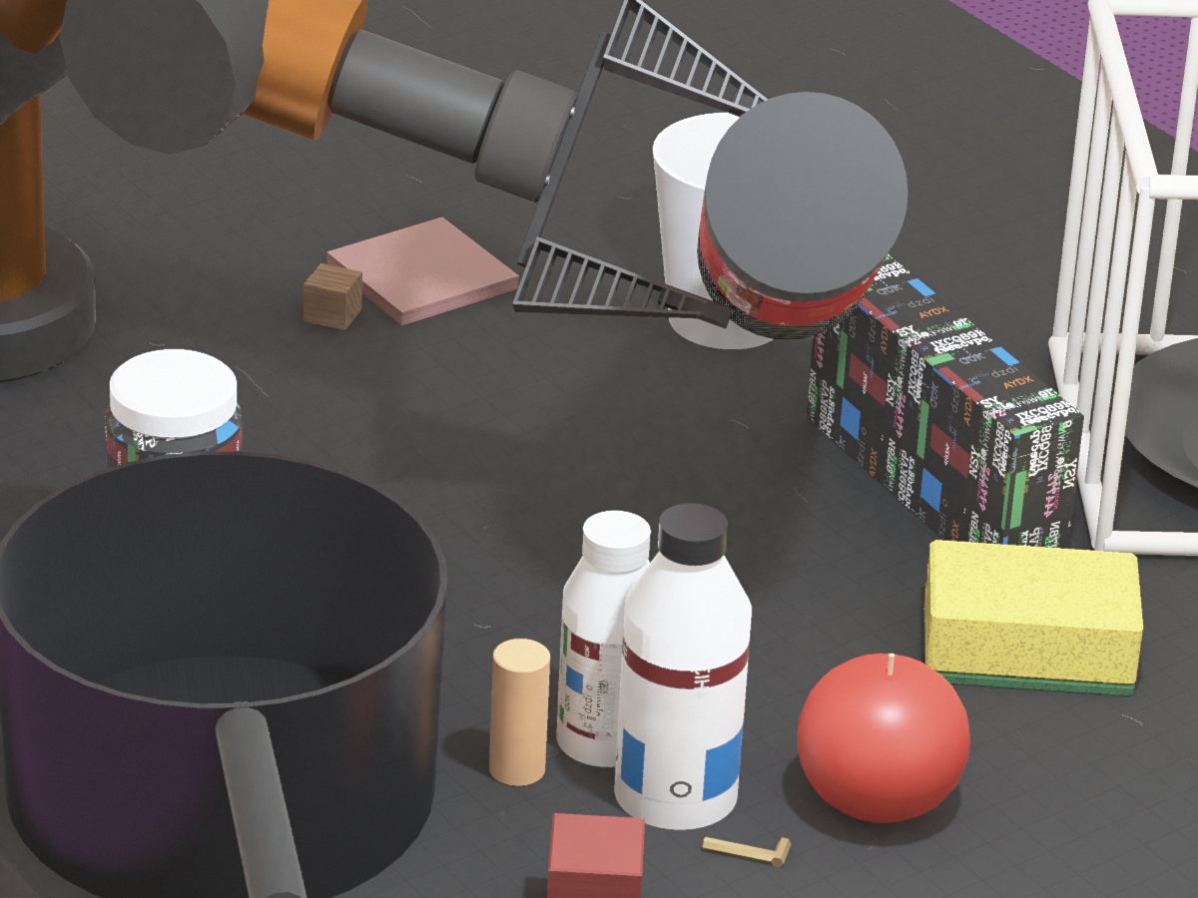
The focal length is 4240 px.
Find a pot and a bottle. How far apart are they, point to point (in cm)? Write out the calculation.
Pot: at (220, 627), depth ≈ 199.0 cm
Bottle: at (799, 214), depth ≈ 183.8 cm
Difference across the image ≈ 32.3 cm
Depth difference = 199.0 − 183.8 = 15.2 cm
Total distance = √(difference across the image² + depth difference²) = √(32.3² + 15.2²) = 35.7 cm
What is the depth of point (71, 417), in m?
2.18
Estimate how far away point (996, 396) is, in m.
2.06
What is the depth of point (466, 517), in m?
2.11
